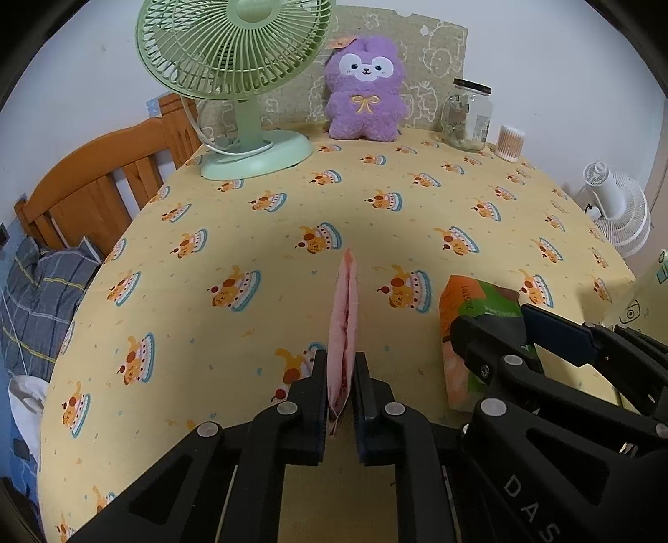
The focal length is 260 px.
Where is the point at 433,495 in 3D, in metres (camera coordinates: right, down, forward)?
(0.021, 0.045, 0.040)

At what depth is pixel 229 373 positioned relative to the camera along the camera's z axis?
5.06 inches

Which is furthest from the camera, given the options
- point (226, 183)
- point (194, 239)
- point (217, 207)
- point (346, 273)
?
point (226, 183)

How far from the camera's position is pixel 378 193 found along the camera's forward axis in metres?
0.250

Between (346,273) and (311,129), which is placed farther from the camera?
(311,129)

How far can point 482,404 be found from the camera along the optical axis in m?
0.053

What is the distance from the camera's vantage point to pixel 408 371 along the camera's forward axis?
0.130 meters

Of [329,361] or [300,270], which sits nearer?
[329,361]

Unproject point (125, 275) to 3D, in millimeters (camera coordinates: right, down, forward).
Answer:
(-196, -15, 178)

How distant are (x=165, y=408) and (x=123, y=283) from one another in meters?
0.134

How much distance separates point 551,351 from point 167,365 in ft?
0.726

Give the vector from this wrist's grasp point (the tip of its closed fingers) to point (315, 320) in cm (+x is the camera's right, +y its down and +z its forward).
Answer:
(-1.3, -1.8, 2.1)

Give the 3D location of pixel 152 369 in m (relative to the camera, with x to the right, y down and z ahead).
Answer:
(-0.116, 0.048, 0.125)

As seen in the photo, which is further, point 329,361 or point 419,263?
point 419,263

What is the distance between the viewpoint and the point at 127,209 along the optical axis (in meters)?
0.510

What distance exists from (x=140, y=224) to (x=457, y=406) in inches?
13.62

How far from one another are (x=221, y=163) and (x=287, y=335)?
276 mm

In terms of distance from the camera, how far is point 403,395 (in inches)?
4.77

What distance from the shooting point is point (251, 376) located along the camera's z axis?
12.8 cm

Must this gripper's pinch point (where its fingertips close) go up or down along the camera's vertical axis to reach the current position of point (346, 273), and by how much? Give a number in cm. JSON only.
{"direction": "up", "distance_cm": 4.3}

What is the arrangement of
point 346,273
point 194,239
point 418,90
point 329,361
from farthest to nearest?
1. point 418,90
2. point 194,239
3. point 346,273
4. point 329,361

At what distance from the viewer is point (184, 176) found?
0.311 m

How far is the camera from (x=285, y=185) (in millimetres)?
266

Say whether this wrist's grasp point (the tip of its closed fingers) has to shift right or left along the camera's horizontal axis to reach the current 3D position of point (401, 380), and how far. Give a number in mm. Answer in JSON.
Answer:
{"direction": "right", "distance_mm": 34}

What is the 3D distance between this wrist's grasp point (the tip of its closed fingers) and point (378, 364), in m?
0.023

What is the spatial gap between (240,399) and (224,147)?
34.4 cm

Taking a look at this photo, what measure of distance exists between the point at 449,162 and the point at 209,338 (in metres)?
0.381
